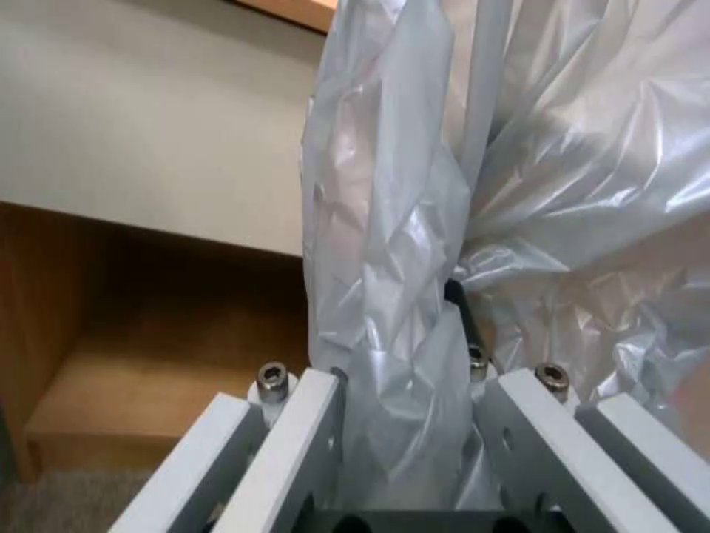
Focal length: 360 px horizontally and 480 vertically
Q: Depth of the spot at pixel (282, 81) from the viewer (m)? Round it.
A: about 0.27 m
Q: From where this photo was taken, how far away is the spot at pixel (179, 377) (m)? Round it.
A: about 0.49 m
Q: Depth estimate for the spot at pixel (219, 49), please. Report lengths in m. Round it.
A: about 0.26 m
Q: What's the length of the vector from the spot at pixel (170, 329) to the spot at pixel (219, 49) (m)? Round it.
A: about 0.38 m
Q: Which of the spot at pixel (30, 446) or the spot at pixel (169, 336) is the shorter distance from the camera?
A: the spot at pixel (30, 446)
Q: Give the depth of the spot at pixel (170, 329) relative to the camera. Report lengths in m. Round it.
A: about 0.53 m
Q: Can you tell if the spot at pixel (24, 414) is more than 0.3 m away from the camera? Answer yes or no.
A: yes
